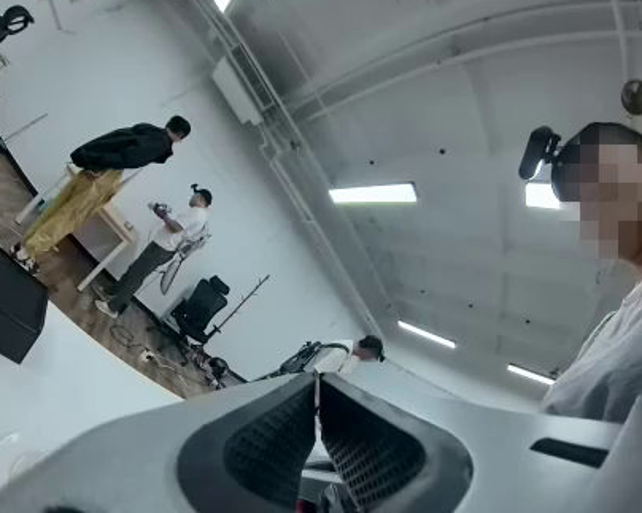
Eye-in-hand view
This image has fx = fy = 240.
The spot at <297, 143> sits 278 centimetres from the camera.
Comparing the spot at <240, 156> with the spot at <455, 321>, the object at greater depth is the spot at <455, 321>.
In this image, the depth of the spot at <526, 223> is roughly 220 centimetres.
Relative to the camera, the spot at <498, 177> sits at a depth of 210 centimetres.
